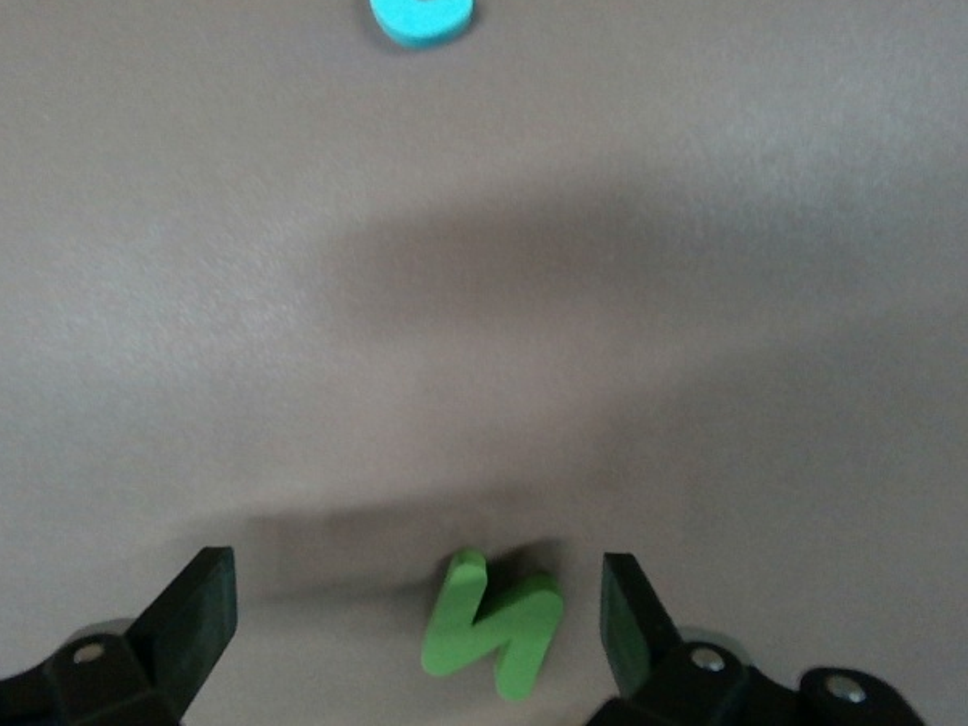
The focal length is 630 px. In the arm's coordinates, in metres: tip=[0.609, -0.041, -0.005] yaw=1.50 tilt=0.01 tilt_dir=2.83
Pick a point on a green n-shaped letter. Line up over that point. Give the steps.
Green n-shaped letter: at (515, 622)
Going straight down, the gripper lands at: (419, 580)
Error right in the image ~ 0.025 m
Error up in the image ~ -0.008 m
Image right, in the arm's axes = (cos(yaw), sin(yaw)) = (cos(1.50), sin(1.50)) = (0.071, 0.997)
Image up, in the arm's axes = (-sin(yaw), cos(yaw)) = (-0.997, 0.071)
Move = error right * image right + error up * image up = 0.025 * (0.071, 0.997) + (-0.008) * (-0.997, 0.071) = (0.010, 0.024) m
Target = tip + move = (0.609, -0.041) + (0.010, 0.024) = (0.619, -0.017) m
Length of the move = sqrt(0.010**2 + 0.024**2) = 0.026 m
Lined up before the move (within 0.02 m)? 0.026 >= 0.02, so no
